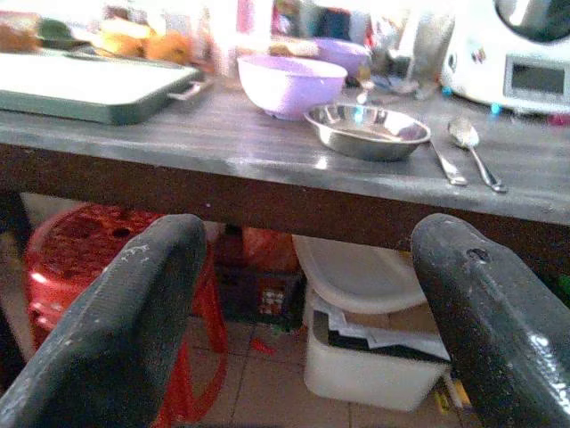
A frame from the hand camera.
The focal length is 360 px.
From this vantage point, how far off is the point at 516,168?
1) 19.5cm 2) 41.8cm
2) 41.8cm

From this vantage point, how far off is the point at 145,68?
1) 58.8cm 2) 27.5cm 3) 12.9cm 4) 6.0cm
1) 58.8cm

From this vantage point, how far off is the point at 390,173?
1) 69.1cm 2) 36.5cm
2) 36.5cm

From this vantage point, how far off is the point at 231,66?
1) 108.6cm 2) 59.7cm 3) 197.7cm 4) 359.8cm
2) 59.7cm

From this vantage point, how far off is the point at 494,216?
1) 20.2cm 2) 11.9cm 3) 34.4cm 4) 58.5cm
3) 34.4cm

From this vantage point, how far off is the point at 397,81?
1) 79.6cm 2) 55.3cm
1) 79.6cm

